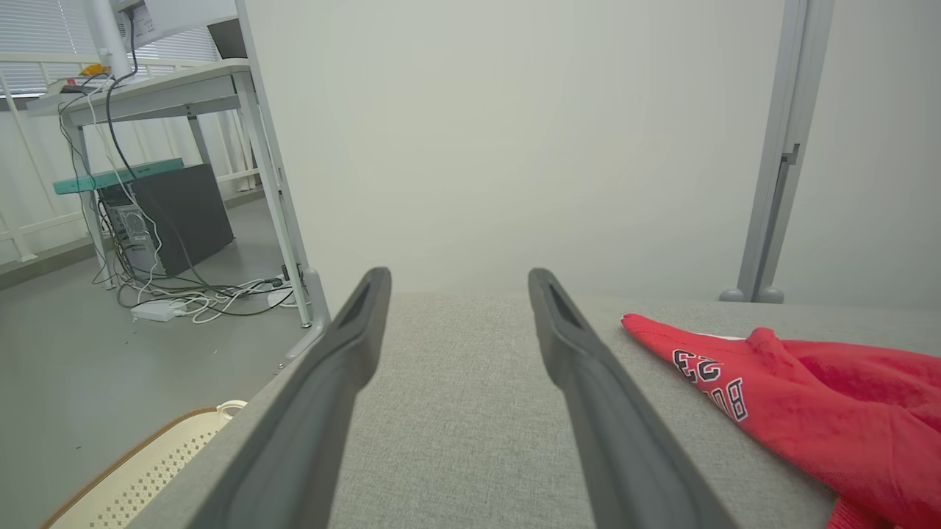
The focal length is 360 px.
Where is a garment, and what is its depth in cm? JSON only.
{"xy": [834, 402], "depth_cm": 20.1}
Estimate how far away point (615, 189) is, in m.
0.642
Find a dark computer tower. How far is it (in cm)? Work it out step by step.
Pixel: (178, 197)
Endpoints: (153, 175), (184, 270)
Apparent span = √((184 − 153)² + (270 − 175)²) = 100 px
True span ≈ 43.8 cm
Depth = focal length × true span / apparent span = 360 × 43.8 / 100 = 157.7 cm
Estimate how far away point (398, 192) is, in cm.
77.2
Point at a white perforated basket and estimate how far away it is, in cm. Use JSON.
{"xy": [119, 493], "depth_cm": 48.8}
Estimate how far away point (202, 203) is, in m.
1.711
